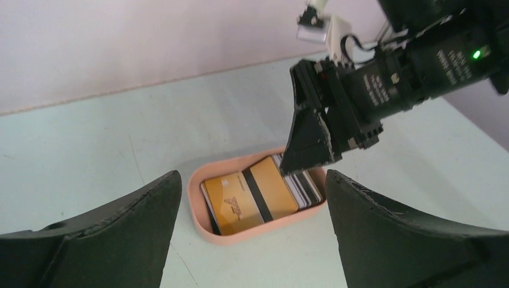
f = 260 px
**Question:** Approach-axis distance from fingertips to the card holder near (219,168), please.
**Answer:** around 0.12 m

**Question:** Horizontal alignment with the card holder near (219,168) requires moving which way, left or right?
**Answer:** left

